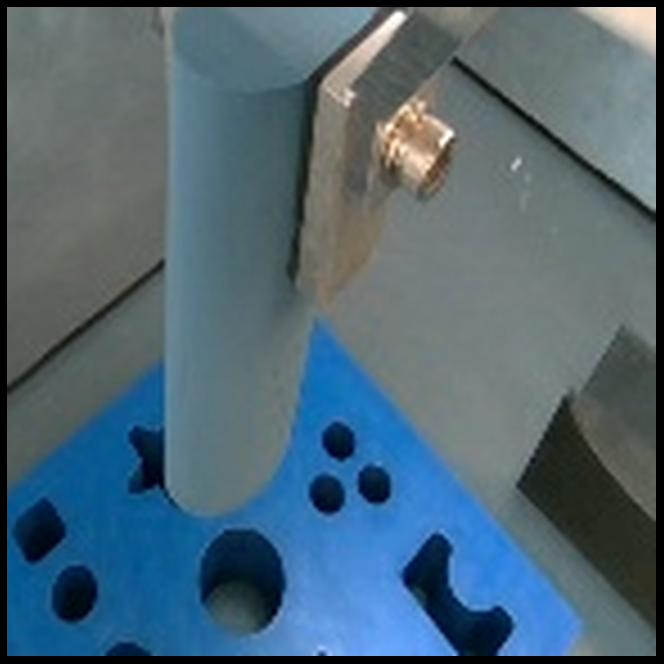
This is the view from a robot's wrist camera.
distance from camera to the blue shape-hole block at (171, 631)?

32.6 centimeters

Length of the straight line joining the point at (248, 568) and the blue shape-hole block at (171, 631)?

6.6 centimeters

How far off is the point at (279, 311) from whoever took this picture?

14.6 centimeters

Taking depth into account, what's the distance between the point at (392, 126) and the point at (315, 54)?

1.6 centimeters

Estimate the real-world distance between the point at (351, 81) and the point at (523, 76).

55.8 centimeters

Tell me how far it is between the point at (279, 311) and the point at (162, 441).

25.2 centimeters

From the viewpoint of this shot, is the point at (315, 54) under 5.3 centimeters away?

no

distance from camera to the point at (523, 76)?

63.1 centimeters

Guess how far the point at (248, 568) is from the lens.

38.4 centimeters

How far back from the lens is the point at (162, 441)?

37.9 centimeters

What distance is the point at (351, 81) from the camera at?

11.2 centimeters

